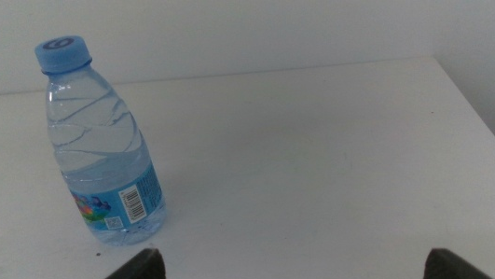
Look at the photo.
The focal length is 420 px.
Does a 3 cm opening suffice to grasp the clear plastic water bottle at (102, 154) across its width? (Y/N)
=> N
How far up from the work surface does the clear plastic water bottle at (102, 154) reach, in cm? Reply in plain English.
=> As it sits, the clear plastic water bottle at (102, 154) is 16.2 cm tall.
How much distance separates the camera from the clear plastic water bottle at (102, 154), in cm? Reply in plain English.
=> The picture puts the clear plastic water bottle at (102, 154) at a depth of 30.4 cm.
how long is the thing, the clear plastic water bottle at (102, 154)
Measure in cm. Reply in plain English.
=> The physical length of the clear plastic water bottle at (102, 154) comes to roughly 16.4 cm.
